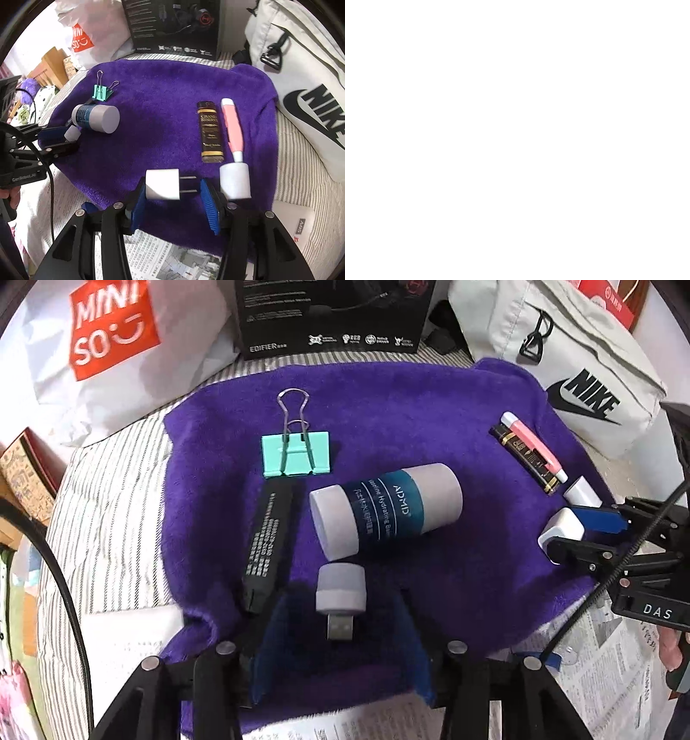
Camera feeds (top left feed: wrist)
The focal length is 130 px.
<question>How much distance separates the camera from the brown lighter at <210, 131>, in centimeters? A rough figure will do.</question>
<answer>Estimated at 14 centimeters.</answer>
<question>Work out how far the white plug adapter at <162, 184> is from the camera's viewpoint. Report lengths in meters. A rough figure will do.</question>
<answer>I'd estimate 0.11 meters.</answer>
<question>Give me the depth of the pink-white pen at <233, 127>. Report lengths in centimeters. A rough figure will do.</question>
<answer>Approximately 14 centimeters.</answer>
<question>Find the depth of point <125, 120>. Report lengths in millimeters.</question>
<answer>That's 173 millimeters.</answer>
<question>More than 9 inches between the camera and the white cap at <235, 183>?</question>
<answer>no</answer>
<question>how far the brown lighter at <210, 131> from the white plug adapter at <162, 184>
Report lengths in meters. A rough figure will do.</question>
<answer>Somewhere around 0.08 meters.</answer>
